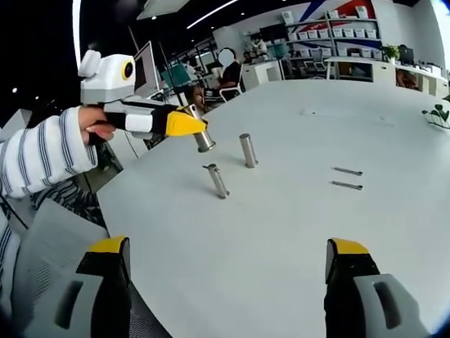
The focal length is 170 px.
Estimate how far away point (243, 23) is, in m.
4.424
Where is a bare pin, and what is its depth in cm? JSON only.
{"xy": [249, 149], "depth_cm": 31.4}
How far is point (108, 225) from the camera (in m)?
0.317
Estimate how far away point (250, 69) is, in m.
3.118
